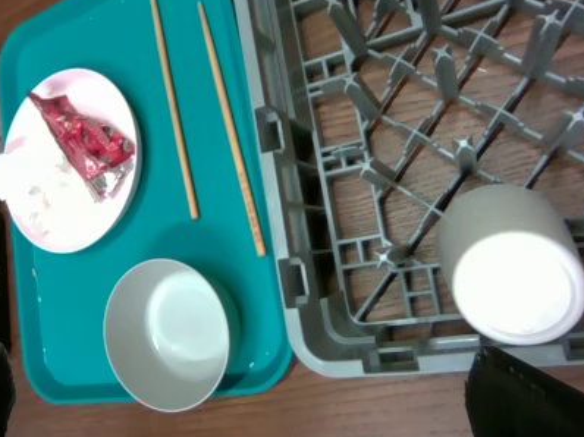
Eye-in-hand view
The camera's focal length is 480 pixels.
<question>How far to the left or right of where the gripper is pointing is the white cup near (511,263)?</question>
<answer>right: 11.8 centimetres</answer>
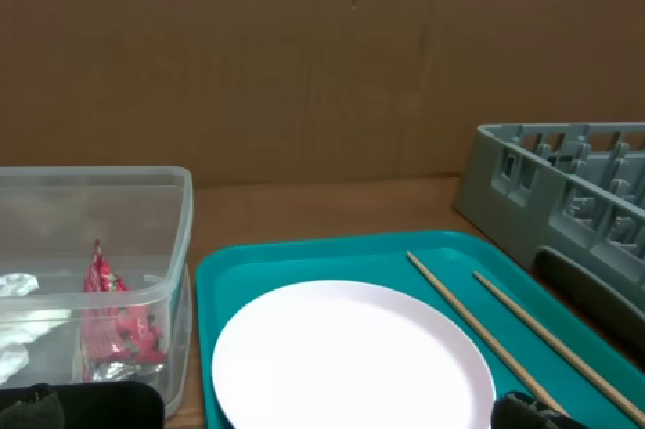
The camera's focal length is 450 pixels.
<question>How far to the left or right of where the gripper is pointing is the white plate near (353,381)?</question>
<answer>right: 5.2 centimetres</answer>
